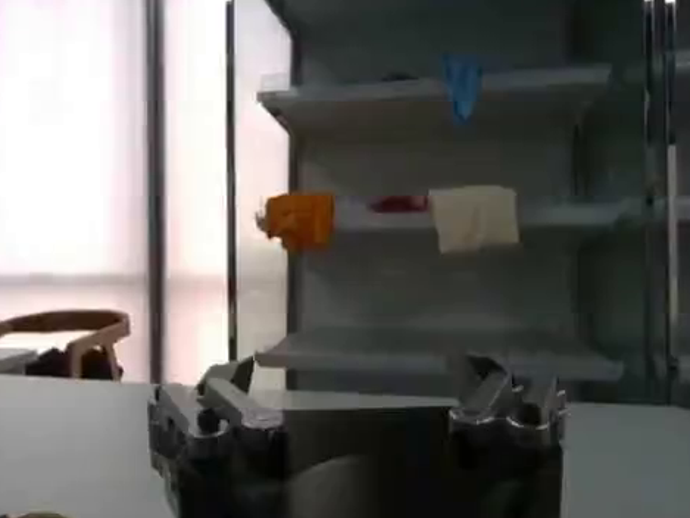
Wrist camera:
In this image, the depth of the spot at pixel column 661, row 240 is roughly 1.0 m.
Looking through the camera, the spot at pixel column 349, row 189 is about 1.7 m away.
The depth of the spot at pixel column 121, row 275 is 2.1 m.
